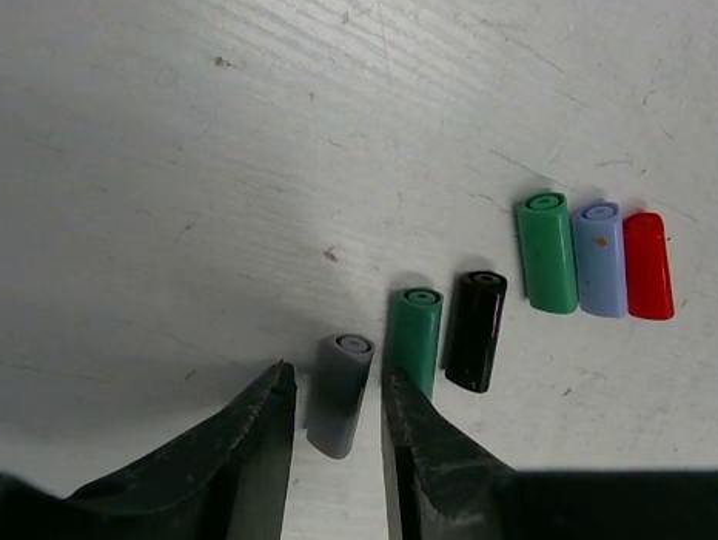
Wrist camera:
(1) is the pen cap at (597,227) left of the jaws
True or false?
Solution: False.
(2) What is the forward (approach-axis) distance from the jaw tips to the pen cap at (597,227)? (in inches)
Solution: 1.3 in.
